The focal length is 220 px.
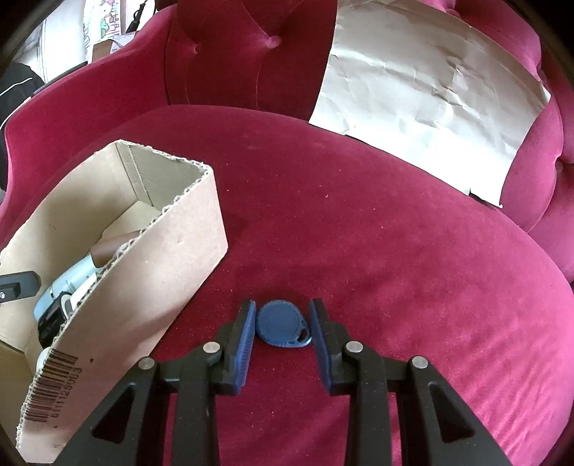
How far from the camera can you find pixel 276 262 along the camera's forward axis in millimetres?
141

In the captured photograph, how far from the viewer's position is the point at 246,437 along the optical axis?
8.1 centimetres

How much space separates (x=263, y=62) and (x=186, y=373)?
1.345 feet

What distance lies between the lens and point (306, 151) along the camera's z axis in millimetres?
226

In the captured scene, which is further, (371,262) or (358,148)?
(358,148)

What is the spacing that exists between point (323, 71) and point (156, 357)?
37.2cm

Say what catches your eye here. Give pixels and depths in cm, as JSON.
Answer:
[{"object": "blue key fob", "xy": [282, 323], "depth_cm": 11.1}, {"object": "cushion", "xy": [359, 233], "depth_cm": 15.9}]

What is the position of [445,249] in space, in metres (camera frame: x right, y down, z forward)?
(0.140, 0.001, 0.154)

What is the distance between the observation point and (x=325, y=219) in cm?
16.5

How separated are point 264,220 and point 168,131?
9.61 inches

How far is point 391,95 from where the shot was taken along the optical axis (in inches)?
8.50

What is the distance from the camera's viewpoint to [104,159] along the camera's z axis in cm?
12.2

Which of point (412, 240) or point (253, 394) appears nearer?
point (253, 394)

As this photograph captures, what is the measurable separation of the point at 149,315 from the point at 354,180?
19.8 cm

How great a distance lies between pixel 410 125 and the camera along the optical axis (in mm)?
226

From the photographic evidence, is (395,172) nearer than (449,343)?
No

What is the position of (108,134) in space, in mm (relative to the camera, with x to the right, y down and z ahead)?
(-349, -228, 295)

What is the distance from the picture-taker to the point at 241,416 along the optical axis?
0.288 feet
